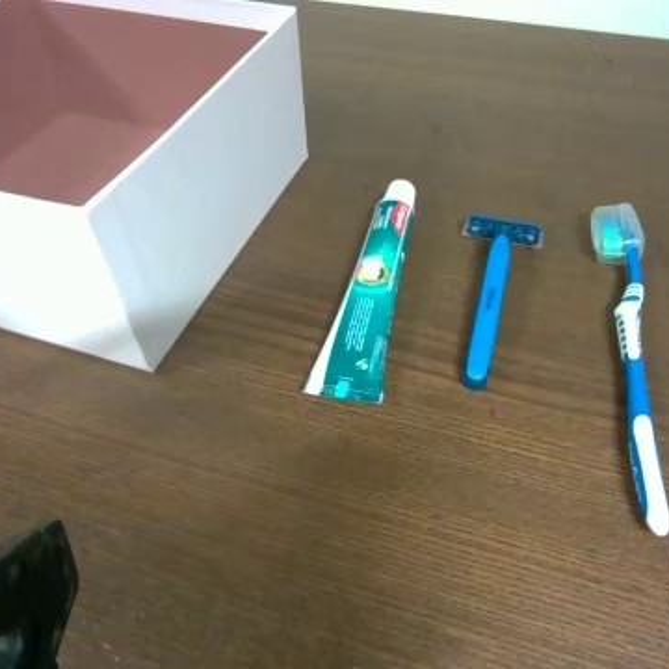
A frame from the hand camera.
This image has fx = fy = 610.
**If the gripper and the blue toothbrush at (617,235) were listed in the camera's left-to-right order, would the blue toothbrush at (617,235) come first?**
no

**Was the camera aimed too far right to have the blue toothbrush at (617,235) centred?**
no

